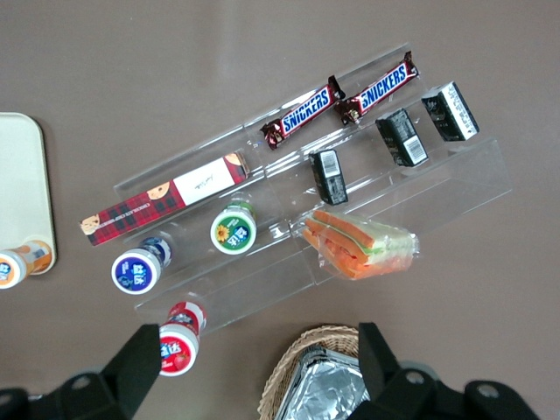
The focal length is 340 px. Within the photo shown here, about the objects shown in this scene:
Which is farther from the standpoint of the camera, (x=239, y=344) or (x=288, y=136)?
(x=239, y=344)

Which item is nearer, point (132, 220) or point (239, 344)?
point (132, 220)

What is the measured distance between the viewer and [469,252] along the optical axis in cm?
61.0

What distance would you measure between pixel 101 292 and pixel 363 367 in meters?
0.588

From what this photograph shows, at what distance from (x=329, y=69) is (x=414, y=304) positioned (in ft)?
1.459

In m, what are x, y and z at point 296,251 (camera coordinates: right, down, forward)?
(0.022, 0.072, 0.595)

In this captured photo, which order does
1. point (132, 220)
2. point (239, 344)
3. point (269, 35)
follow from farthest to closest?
point (239, 344), point (269, 35), point (132, 220)

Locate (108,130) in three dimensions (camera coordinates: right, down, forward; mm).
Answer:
(-285, -130, 547)

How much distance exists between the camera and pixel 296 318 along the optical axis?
61.8 centimetres

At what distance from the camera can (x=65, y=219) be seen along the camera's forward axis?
0.568 metres

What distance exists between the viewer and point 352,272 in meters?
0.341

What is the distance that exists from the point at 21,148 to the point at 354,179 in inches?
21.71

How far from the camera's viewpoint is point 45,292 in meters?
0.587

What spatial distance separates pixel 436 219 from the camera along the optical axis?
1.936 ft

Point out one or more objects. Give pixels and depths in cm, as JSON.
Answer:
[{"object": "sandwich", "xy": [360, 242], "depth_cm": 33.6}, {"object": "cream tray", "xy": [22, 175], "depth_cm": 55.0}, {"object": "wicker basket", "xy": [337, 385], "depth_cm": 57.6}]

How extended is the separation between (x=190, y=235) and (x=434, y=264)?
0.438 meters

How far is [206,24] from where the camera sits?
20.75 inches

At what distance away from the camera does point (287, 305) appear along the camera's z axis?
0.613m
